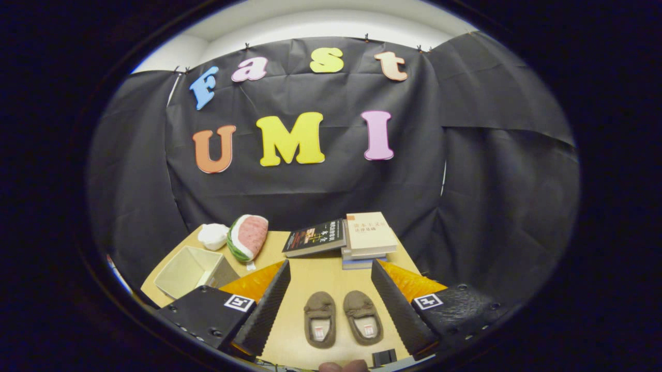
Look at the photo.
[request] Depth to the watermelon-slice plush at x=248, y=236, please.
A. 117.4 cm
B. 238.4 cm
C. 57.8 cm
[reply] C. 57.8 cm
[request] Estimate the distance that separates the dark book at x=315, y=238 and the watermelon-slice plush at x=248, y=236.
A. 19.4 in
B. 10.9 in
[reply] B. 10.9 in
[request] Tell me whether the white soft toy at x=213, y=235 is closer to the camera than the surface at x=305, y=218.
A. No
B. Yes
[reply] B. Yes
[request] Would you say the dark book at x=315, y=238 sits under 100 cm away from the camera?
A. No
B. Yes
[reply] B. Yes
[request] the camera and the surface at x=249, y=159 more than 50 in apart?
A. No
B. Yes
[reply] A. No
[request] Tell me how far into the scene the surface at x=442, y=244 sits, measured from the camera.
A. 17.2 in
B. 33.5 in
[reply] B. 33.5 in
